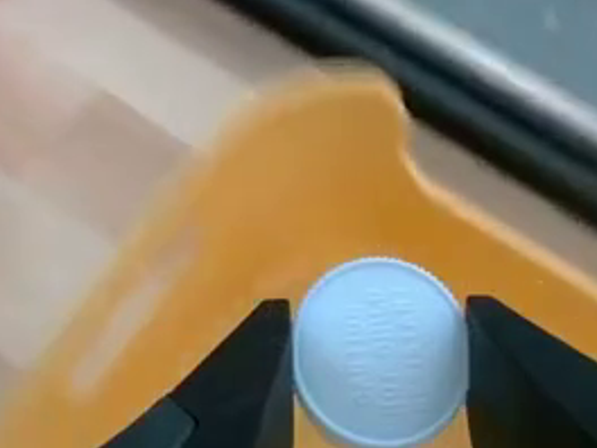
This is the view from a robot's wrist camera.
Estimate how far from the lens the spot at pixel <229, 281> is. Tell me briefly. Relative to the camera, the spot at pixel <229, 281> sits at a depth of 205 mm.
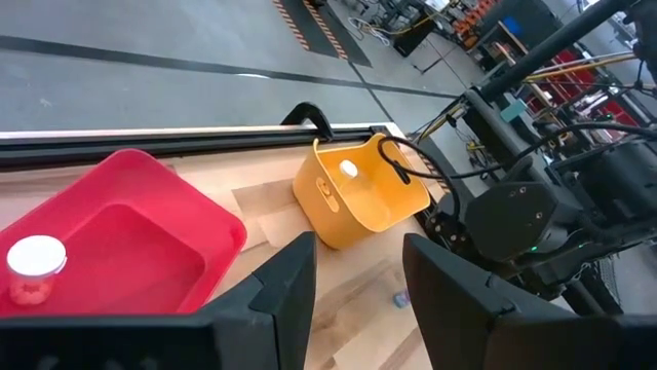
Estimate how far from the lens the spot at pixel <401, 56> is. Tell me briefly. Relative to the camera, the spot at pixel <401, 56> sits at a depth of 4257 mm.
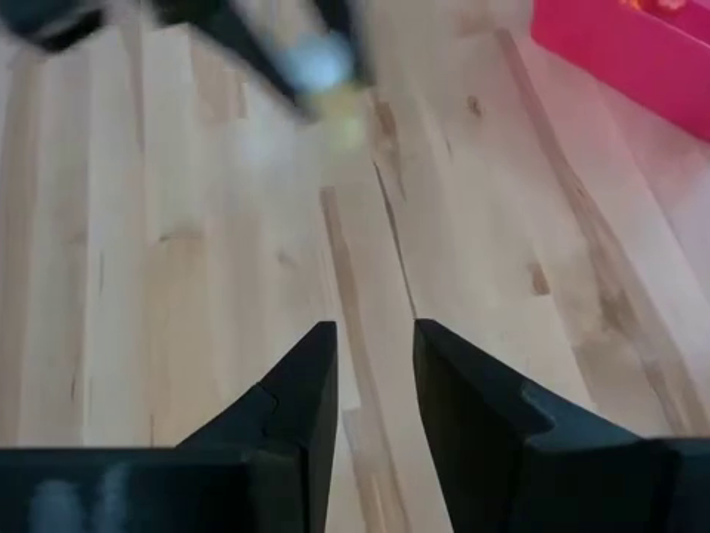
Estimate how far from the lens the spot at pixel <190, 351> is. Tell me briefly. Relative to the camera, the spot at pixel <190, 351> sits at a depth of 312 mm.
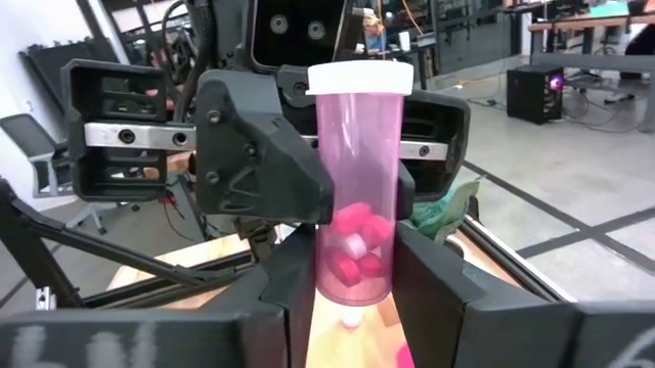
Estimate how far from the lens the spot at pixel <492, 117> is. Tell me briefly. Relative to the camera, the spot at pixel <492, 117> sits at a depth of 3590 mm.
